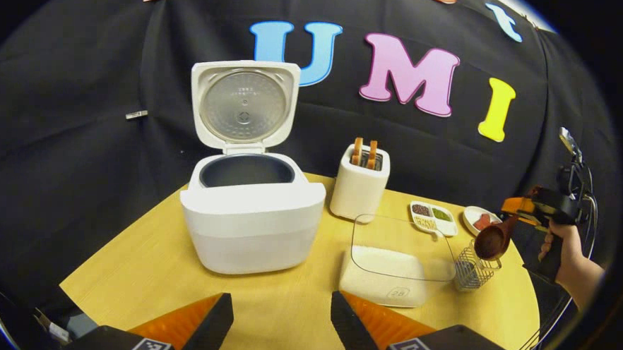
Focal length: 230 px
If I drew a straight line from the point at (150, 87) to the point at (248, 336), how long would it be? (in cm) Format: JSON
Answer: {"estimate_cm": 100.7}
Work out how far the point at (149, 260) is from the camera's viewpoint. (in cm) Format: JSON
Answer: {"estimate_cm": 34.1}
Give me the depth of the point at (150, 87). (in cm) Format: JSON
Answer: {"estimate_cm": 69.1}
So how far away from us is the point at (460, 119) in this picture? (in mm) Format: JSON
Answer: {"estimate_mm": 683}
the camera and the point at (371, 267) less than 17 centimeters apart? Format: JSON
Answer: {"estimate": false}
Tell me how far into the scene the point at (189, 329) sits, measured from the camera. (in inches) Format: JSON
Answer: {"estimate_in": 3.0}
